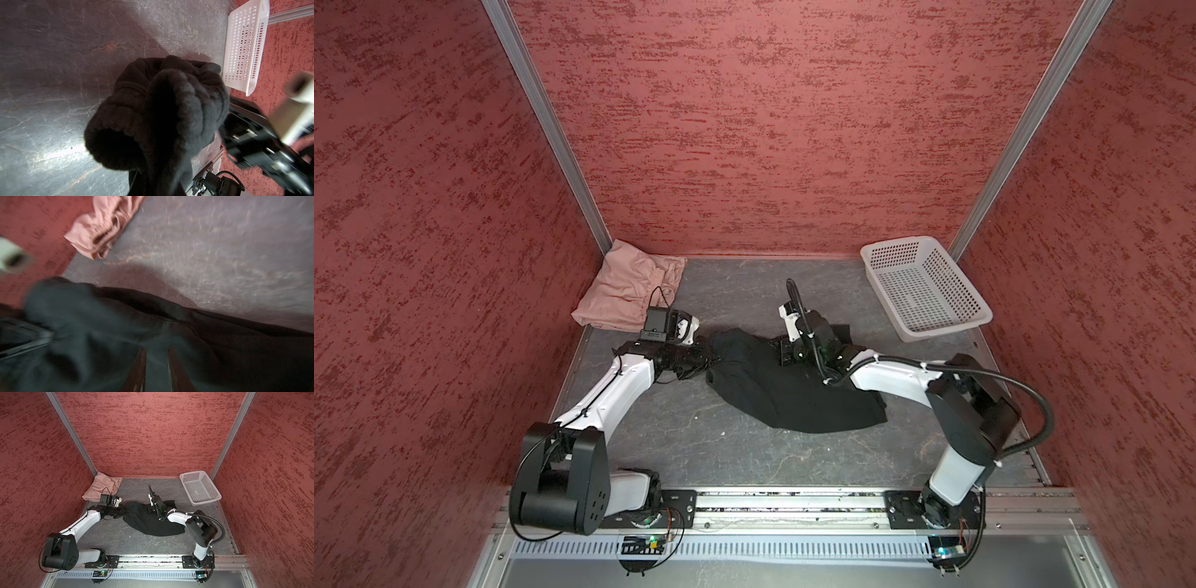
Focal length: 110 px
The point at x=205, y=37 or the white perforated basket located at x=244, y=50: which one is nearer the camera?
The point at x=205, y=37 is in front.
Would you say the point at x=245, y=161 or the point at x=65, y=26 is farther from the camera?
The point at x=245, y=161 is further.
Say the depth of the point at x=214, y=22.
37.9 cm from the camera.
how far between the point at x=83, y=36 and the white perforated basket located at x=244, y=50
roughly 51.4 cm
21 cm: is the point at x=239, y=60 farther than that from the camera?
Yep
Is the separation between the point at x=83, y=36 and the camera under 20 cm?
Yep
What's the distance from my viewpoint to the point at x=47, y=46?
Maybe 11.6 cm.
